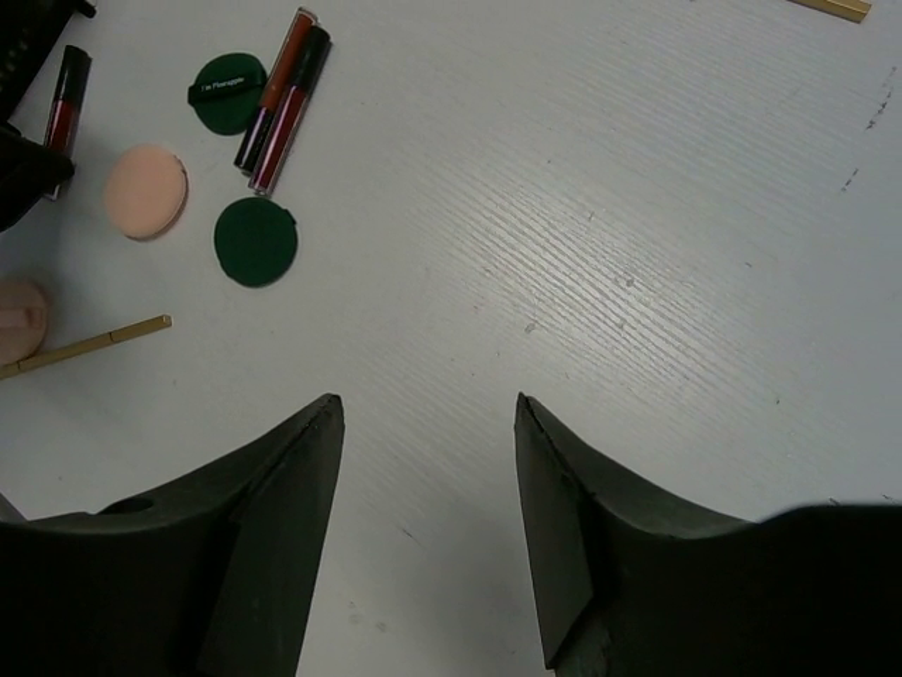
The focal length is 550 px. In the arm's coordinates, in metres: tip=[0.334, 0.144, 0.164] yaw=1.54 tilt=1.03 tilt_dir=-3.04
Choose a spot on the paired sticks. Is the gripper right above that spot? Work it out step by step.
Paired sticks: pixel (289, 99)
Spot straight below the gripper: (497, 414)
Gap right in the image: about -0.123 m
Gap up in the image: about 0.185 m
Image right, in the arm's axes = (cos(yaw), sin(yaw)) = (cos(1.54), sin(1.54)) = (0.031, 1.000)
Image up, in the arm's axes = (-sin(yaw), cos(yaw)) = (-1.000, 0.031)
Move = gap right * image right + gap up * image up = -0.123 * (0.031, 1.000) + 0.185 * (-1.000, 0.031) = (-0.189, -0.117) m
Goal = tip + move = (0.334, 0.144) + (-0.189, -0.117) = (0.145, 0.027) m
Length of the move = sqrt((-0.189)^2 + (-0.117)^2) = 0.222 m
Lined up (within 0.02 m)? 0.222 >= 0.02, so no
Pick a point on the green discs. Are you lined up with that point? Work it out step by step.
Green discs: pixel (255, 241)
Spot straight below the gripper: (497, 414)
Gap right in the image: about -0.144 m
Gap up in the image: about 0.102 m
Image right, in the arm's axes = (cos(yaw), sin(yaw)) = (cos(1.54), sin(1.54)) = (0.031, 1.000)
Image up, in the arm's axes = (-sin(yaw), cos(yaw)) = (-1.000, 0.031)
Move = gap right * image right + gap up * image up = -0.144 * (0.031, 1.000) + 0.102 * (-1.000, 0.031) = (-0.106, -0.141) m
Goal = tip + move = (0.334, 0.144) + (-0.106, -0.141) = (0.228, 0.003) m
Length of the move = sqrt((-0.106)^2 + (-0.141)^2) = 0.176 m
Lined up (within 0.02 m)? 0.176 >= 0.02, so no
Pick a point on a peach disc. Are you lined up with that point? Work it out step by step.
Peach disc: pixel (144, 192)
Spot straight below the gripper: (497, 414)
Gap right in the image: about -0.224 m
Gap up in the image: about 0.138 m
Image right, in the arm's axes = (cos(yaw), sin(yaw)) = (cos(1.54), sin(1.54)) = (0.031, 1.000)
Image up, in the arm's axes = (-sin(yaw), cos(yaw)) = (-1.000, 0.031)
Move = gap right * image right + gap up * image up = -0.224 * (0.031, 1.000) + 0.138 * (-1.000, 0.031) = (-0.145, -0.220) m
Goal = tip + move = (0.334, 0.144) + (-0.145, -0.220) = (0.189, -0.076) m
Length of the move = sqrt((-0.145)^2 + (-0.220)^2) = 0.263 m
Lined up (within 0.02 m)? 0.263 >= 0.02, so no
